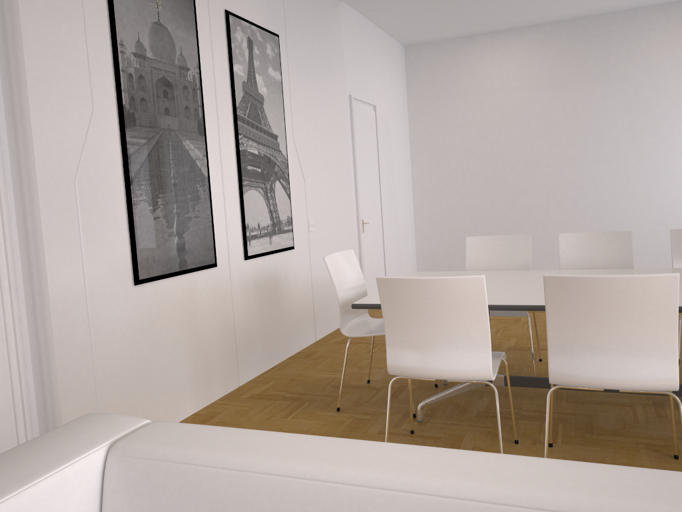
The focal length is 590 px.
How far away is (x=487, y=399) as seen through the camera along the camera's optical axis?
360cm

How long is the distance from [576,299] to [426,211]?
6795 mm

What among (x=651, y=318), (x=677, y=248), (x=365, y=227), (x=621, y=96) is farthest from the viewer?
(x=621, y=96)

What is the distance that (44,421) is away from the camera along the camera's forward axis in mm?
2834

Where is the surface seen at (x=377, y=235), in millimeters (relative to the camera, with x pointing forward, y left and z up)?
(7454, -458, 109)

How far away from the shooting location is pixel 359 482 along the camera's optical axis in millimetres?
906

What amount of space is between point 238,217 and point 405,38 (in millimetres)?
5301

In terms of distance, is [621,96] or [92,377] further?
[621,96]

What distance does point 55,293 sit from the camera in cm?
277

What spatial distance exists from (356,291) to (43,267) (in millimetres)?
1866

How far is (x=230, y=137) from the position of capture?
418 cm

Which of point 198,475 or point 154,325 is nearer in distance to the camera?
point 198,475

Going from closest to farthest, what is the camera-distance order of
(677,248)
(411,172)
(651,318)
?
(651,318), (677,248), (411,172)

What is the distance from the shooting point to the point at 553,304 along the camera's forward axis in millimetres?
2363

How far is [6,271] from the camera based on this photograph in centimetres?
270

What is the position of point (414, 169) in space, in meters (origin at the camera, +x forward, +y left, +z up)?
(9.05, -1.13, 1.13)

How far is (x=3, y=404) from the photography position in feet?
8.82

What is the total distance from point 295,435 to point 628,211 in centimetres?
801

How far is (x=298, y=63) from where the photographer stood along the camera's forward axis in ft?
17.1

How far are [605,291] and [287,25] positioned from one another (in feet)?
12.4

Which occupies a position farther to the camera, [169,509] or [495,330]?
[495,330]

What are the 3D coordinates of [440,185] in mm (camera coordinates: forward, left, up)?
(8926, -1505, 875)

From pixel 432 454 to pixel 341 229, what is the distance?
16.7 ft
